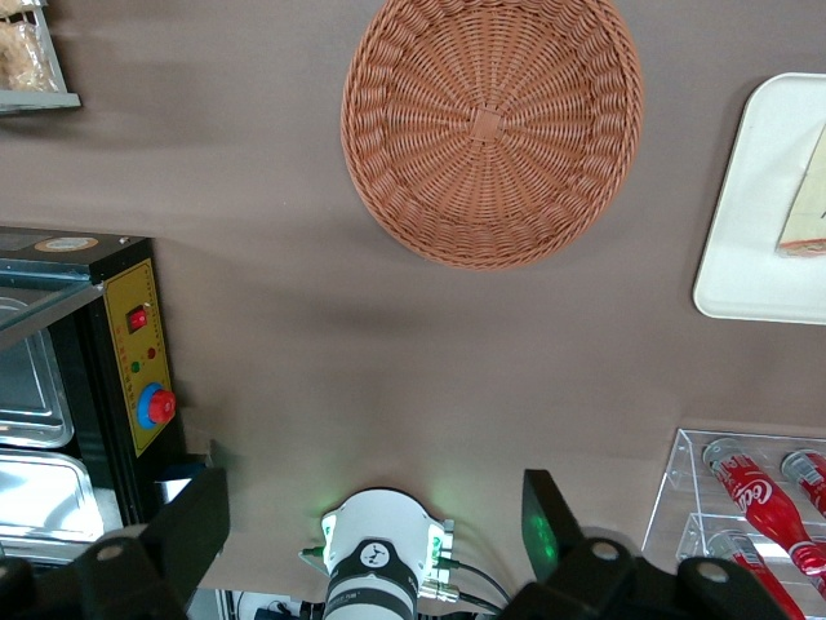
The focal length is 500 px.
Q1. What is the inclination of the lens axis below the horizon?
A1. 67 degrees

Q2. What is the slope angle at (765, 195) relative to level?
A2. 1 degree

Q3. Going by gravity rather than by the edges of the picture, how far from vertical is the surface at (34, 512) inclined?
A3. 88 degrees

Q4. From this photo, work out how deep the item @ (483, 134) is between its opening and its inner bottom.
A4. 4.6 centimetres

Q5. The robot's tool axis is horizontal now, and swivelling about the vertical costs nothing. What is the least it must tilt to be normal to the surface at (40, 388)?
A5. 87 degrees

